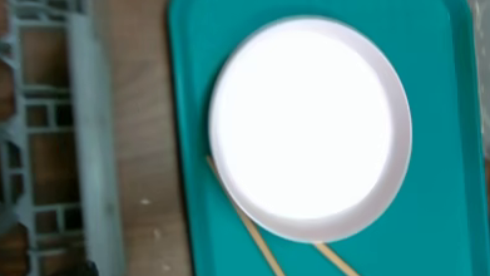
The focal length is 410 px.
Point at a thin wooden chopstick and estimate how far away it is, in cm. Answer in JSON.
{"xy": [251, 226], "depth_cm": 34.0}
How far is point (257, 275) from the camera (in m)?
0.34
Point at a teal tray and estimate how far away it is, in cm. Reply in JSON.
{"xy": [420, 255], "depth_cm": 41.1}
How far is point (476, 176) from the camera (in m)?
0.43
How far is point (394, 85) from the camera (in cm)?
38.1
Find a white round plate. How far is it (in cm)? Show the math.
Pixel: (310, 114)
Edge pixels: (310, 18), (310, 241)
Span in pixels = 241 - 18 = 223 px
Actual span: about 18.7 cm
Depth = focal length * actual span / span in pixels = 410 * 18.7 / 223 = 34.4 cm
